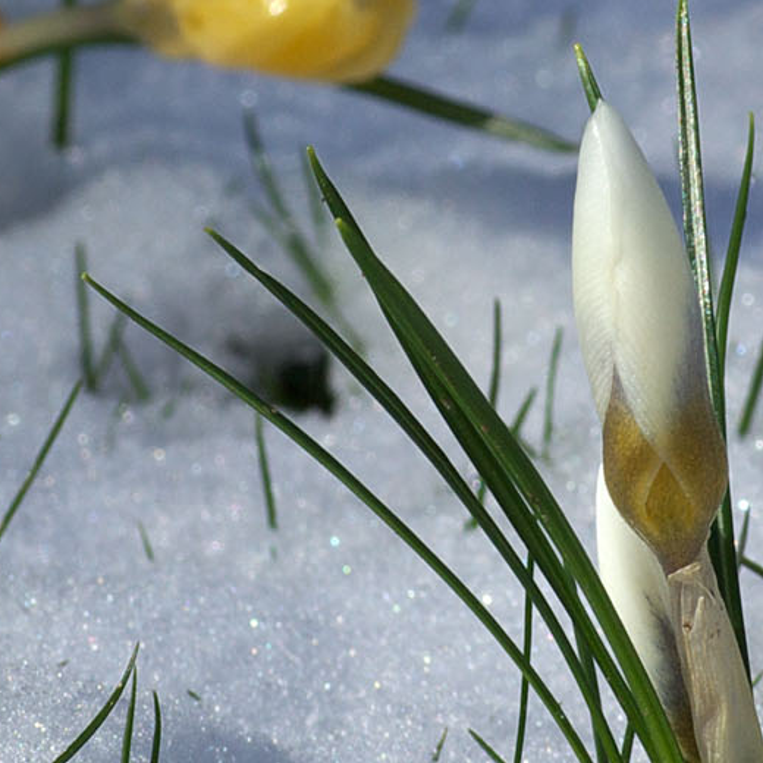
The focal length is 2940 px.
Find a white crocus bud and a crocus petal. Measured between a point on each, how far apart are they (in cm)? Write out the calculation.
White crocus bud: pixel (662, 496), depth ~ 25.6 cm
Crocus petal: pixel (644, 348), depth ~ 24.8 cm
Difference in the image plane ~ 1.3 cm
Depth difference = 25.6 - 24.8 = 0.8 cm
Distance = sqrt(difference in the image plane**2 + depth difference**2) = sqrt(1.3**2 + 0.8**2) = 1.5 cm
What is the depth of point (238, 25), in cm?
36.0
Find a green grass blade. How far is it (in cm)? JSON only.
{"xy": [550, 561], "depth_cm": 26.4}
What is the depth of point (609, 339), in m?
0.249
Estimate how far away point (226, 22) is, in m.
0.361
